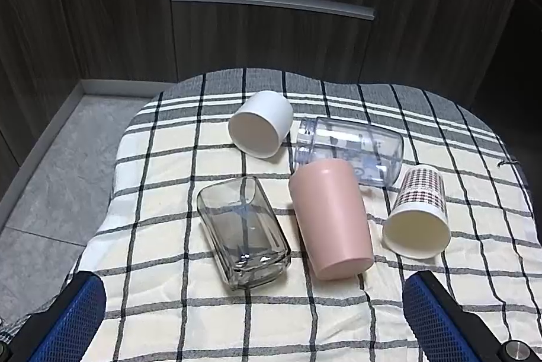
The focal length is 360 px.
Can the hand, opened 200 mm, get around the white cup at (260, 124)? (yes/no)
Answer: yes
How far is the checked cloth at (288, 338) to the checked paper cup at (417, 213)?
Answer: about 176 mm
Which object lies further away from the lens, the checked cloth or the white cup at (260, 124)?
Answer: the white cup
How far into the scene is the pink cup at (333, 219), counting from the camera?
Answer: about 337 mm
